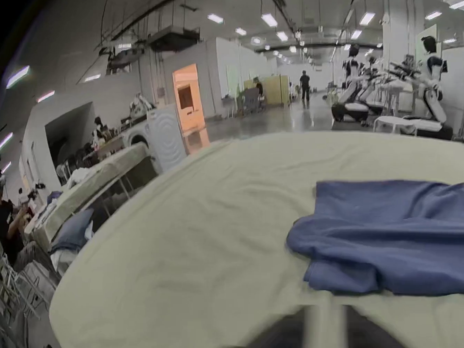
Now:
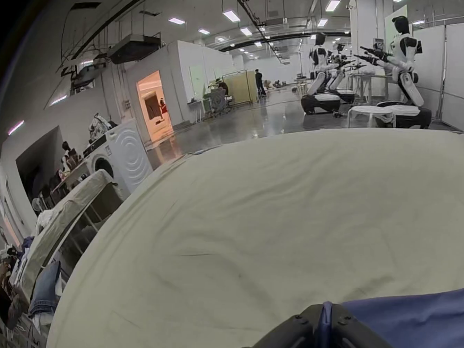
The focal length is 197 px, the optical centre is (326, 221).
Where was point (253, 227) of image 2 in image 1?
[306, 181]
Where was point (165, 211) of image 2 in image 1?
[226, 170]
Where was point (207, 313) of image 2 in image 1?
[274, 220]
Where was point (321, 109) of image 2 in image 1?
[349, 117]
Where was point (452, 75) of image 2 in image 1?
out of view
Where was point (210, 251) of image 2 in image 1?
[274, 191]
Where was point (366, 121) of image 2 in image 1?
[389, 131]
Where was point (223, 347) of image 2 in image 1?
[285, 236]
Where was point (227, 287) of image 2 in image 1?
[289, 208]
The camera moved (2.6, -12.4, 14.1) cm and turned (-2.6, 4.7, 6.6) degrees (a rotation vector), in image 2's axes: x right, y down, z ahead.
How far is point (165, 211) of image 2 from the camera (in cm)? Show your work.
Same point in image 1: (226, 170)
Lens distortion: too large to triangulate
Depth by eye ≈ 39.9 cm
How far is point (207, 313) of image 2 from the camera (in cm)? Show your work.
Same point in image 1: (274, 220)
Lens distortion: too large to triangulate
Depth by eye ≈ 20.6 cm
